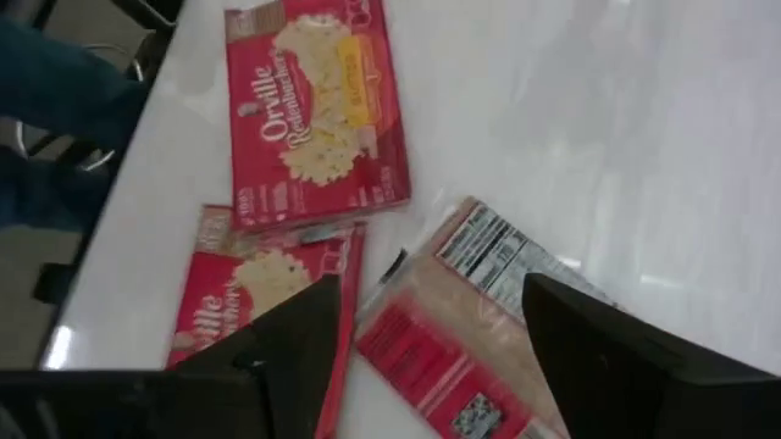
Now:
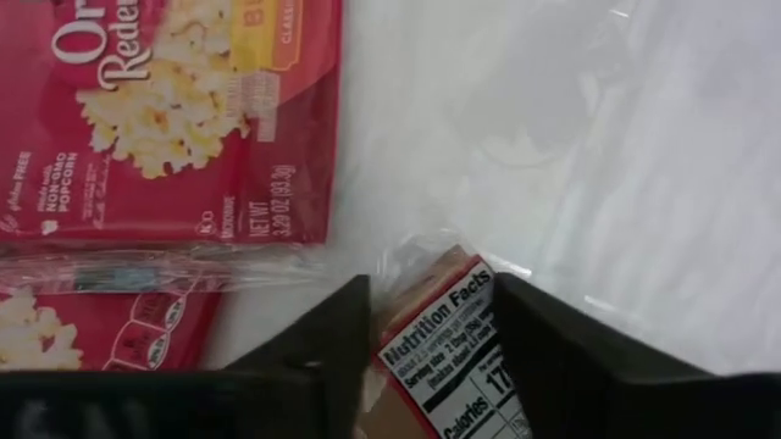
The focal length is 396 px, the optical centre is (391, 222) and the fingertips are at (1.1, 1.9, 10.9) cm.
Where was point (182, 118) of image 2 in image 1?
[332, 155]
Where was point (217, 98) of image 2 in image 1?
[346, 142]
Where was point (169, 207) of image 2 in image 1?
[334, 197]
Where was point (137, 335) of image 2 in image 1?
[330, 259]
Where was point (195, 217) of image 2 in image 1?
[347, 199]
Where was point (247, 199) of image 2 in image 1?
[370, 186]
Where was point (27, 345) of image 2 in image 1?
[284, 271]
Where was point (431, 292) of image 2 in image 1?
[460, 222]
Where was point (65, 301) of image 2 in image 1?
[295, 250]
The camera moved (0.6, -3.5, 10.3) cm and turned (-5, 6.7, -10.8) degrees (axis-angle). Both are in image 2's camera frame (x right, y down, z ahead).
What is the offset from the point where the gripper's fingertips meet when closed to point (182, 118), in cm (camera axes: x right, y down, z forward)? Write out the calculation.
In image 1: (332, 155)
Lens distortion: small
Without the rotation = (332, 155) rotated by (5, -6.7, 10.8) degrees = (300, 102)
Parallax in x = 300 - 182 = 118 px
Pixels from centre = 300 - 391 = -91 px
Depth = (focal length · move right - pixels from centre · move ahead) / parallax = (396 · 0.6 - (-91) · 10.3) / 118 = (237.6 - (-937.3)) / 118 = 1174.9 / 118 = 10.0 cm
Right of the camera = (x - centre x) · depth / focal length = (182 - 391) · 10.0 / 396 = -5.3 cm
Down from the camera = (y - centre y) · depth / focal length = (118 - 222) · 10.0 / 396 = -2.6 cm
Offset = (right, down, depth) - fingertips = (-5.3, -2.6, 10.0) - (1.1, 1.9, 10.9) = (-6.4, -4.5, -0.9) cm
Between the fingers? no
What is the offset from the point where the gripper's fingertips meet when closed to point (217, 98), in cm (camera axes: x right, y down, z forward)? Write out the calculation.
In image 1: (346, 142)
Lens distortion: small
Without the rotation = (346, 142) rotated by (5, -6.7, 10.8) degrees = (317, 92)
Parallax in x = 317 - 217 = 100 px
Pixels from centre = 317 - 391 = -74 px
Depth = (focal length · move right - pixels from centre · move ahead) / parallax = (396 · 0.6 - (-74) · 10.3) / 100 = (237.6 - (-762.2)) / 100 = 999.8 / 100 = 10.0 cm
Right of the camera = (x - centre x) · depth / focal length = (217 - 391) · 10.0 / 396 = -4.4 cm
Down from the camera = (y - centre y) · depth / focal length = (98 - 222) · 10.0 / 396 = -3.1 cm
Offset = (right, down, depth) - fingertips = (-4.4, -3.1, 10.0) - (1.1, 1.9, 10.9) = (-5.5, -5.0, -0.9) cm
Between the fingers? no
